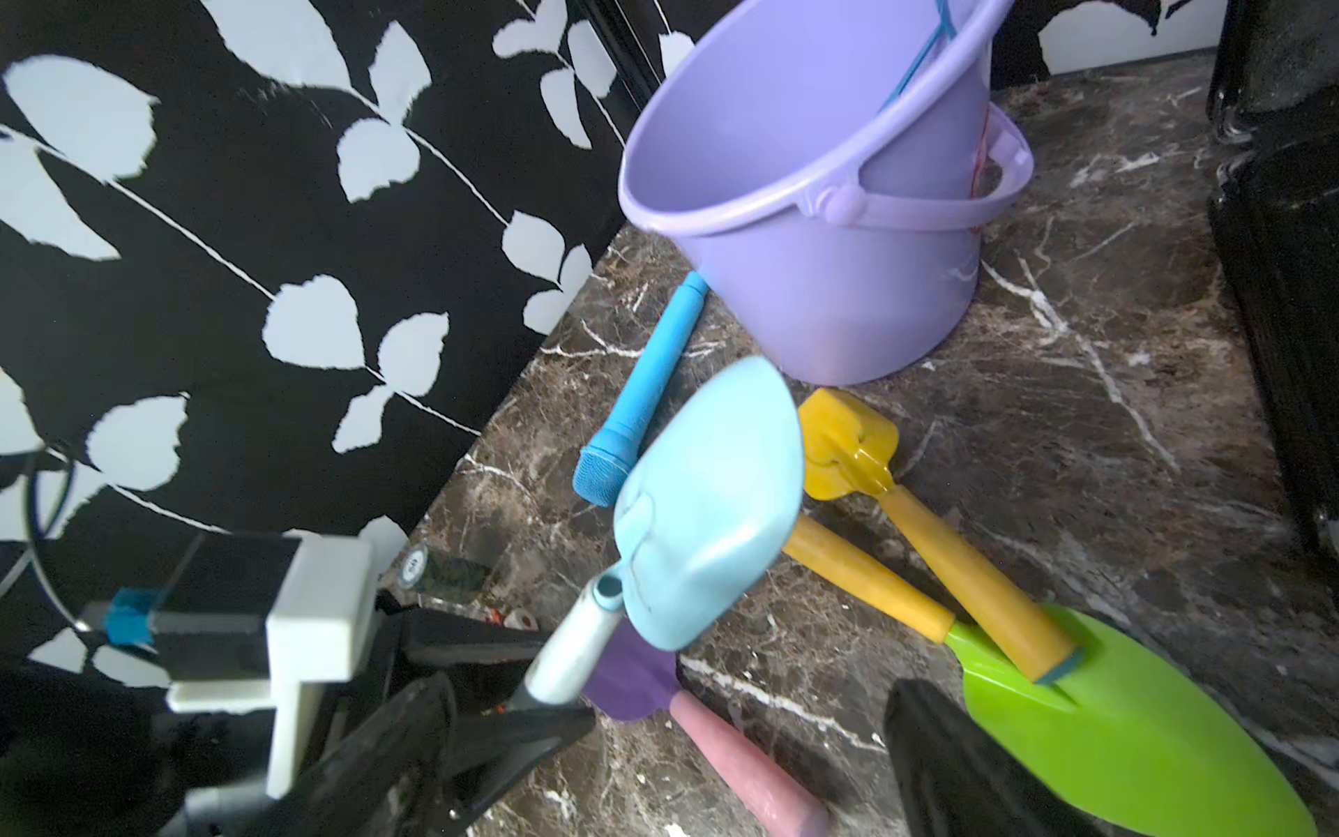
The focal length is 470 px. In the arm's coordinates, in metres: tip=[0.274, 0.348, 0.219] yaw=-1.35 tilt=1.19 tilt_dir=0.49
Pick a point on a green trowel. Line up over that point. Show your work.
Green trowel: pixel (1131, 730)
Going straight down, the gripper lands at: (894, 768)
Gap right in the picture ≈ 0.096 m
Gap up in the picture ≈ 0.009 m
Picture right, in the arm's axes = (cos(yaw), sin(yaw)) = (cos(-1.35), sin(-1.35)) = (0.219, -0.976)
Picture up, in the arm's axes = (-sin(yaw), cos(yaw)) = (0.976, 0.219)
Move = gap right × picture right + gap up × picture up = 0.096 × (0.219, -0.976) + 0.009 × (0.976, 0.219) = (0.030, -0.092) m
New position = tip + move = (0.274, 0.348) + (0.030, -0.092) = (0.304, 0.256) m
Length of the move = √(0.030² + (-0.092)²) = 0.097 m
Lined up already (within 0.02 m)? 0.097 ≥ 0.02, so no
